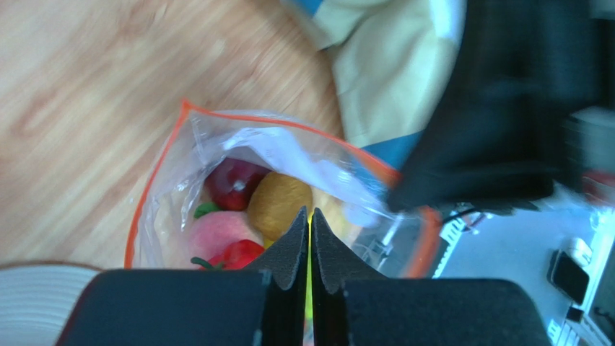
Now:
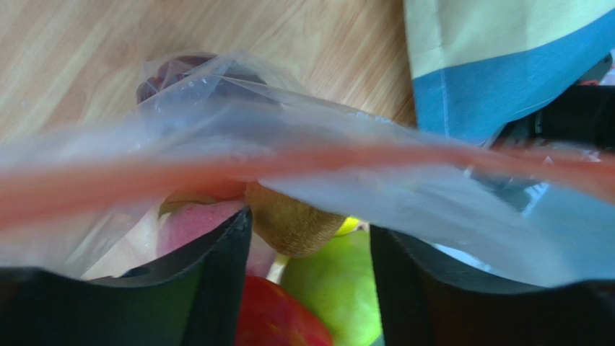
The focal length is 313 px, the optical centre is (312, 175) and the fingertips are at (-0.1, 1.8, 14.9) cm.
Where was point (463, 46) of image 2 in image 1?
[374, 134]
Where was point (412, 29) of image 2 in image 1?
[347, 125]
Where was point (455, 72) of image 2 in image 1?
[373, 148]
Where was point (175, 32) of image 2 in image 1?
[211, 128]
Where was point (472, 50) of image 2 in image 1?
[378, 136]
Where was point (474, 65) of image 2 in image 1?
[381, 144]
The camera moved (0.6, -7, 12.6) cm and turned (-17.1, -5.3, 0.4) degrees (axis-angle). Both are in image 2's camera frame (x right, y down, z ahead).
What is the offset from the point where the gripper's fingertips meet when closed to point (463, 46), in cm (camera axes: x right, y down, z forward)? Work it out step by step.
Match in image 1: (374, 134)
Lens distortion: small
Without the rotation = (374, 134) rotated by (17.1, 5.3, -0.4) degrees = (412, 29)
Disparity in x = 412 − 463 = -51 px
Pixels from centre = 412 − 312 = 100 px
Depth = (focal length × move right − pixels from centre × move ahead) / disparity = (313 × 0.6 − 100 × 12.6) / (-51) = (187.8 − 1260) / (-51) = -1072.2 / (-51) = 21.0 cm
Right of the camera ≈ 10.3 cm
Down from the camera ≈ -8.8 cm
Offset = (right, down, depth) − fingertips = (10.3, -8.8, 21.0) − (-0.1, 1.8, 14.9) = (10.4, -10.6, 6.1) cm
Is that point where the fingertips would close? no
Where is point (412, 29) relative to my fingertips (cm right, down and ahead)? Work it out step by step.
Match in image 1: (347, 125)
Lens distortion: small
Without the rotation = (347, 125) rotated by (17.1, 5.3, -0.4) degrees = (381, 19)
Disparity in x = 381 − 412 = -31 px
Pixels from centre = 381 − 312 = 69 px
Depth = (focal length × move right − pixels from centre × move ahead) / disparity = (313 × 0.6 − 69 × 12.6) / (-31) = (187.8 − 869.4) / (-31) = -681.6 / (-31) = 22.0 cm
Right of the camera ≈ 7.1 cm
Down from the camera ≈ -10.4 cm
Offset = (right, down, depth) − fingertips = (7.1, -10.4, 22.0) − (-0.1, 1.8, 14.9) = (7.2, -12.2, 7.1) cm
Is that point where the fingertips would close? no
